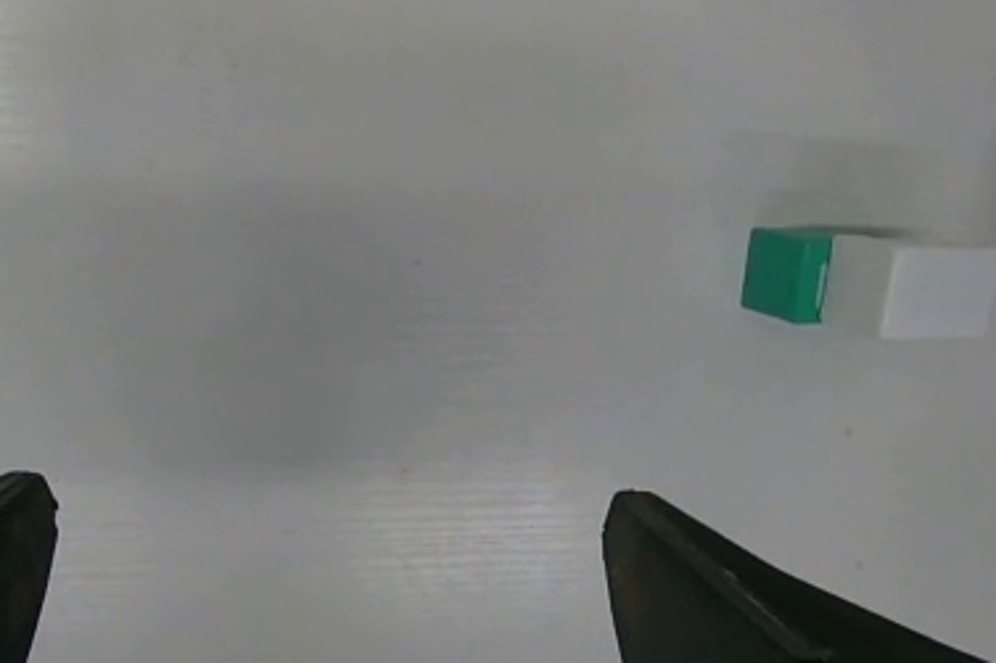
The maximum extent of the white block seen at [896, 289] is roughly 53 mm.
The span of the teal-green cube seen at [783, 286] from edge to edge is 30 mm.
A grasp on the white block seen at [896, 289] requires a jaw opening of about 31 mm.
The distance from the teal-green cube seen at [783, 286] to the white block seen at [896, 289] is 41 mm.
